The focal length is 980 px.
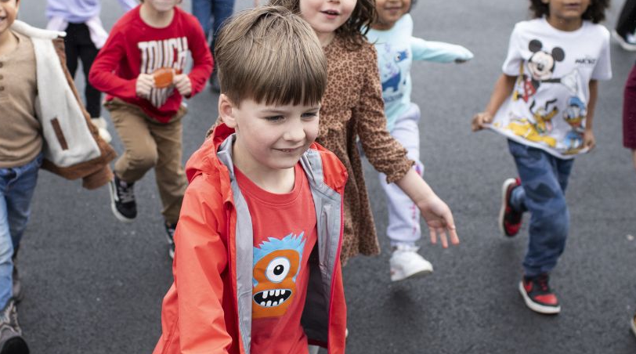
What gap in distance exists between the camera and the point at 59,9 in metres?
6.64

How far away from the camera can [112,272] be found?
5012mm

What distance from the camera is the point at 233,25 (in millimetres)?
2701

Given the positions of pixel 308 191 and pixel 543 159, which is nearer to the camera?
pixel 308 191

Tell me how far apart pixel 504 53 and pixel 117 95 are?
17.4 feet

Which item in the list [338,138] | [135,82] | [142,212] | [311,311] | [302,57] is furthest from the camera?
[142,212]

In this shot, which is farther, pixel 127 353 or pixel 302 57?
pixel 127 353

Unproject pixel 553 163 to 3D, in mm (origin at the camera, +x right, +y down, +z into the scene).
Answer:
(1147, -67, 4914)

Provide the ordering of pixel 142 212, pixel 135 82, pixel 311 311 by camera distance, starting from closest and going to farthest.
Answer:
pixel 311 311, pixel 135 82, pixel 142 212

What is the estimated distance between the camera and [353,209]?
3.92 m

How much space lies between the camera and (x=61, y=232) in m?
5.45

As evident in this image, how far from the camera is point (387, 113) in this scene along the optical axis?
193 inches

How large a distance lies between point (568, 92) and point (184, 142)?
3.02 metres

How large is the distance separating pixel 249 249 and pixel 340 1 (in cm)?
127

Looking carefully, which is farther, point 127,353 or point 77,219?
point 77,219

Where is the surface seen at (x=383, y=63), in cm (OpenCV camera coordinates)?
(31, -55, 480)

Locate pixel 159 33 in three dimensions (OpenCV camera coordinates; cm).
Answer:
(-82, -75, 503)

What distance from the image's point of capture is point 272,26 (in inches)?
103

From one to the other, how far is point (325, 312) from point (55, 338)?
6.13 feet

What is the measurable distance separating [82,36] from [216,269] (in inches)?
182

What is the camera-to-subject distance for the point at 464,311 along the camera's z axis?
4.88 meters

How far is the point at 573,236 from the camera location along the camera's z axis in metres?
5.77

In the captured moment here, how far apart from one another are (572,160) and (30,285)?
9.14 feet
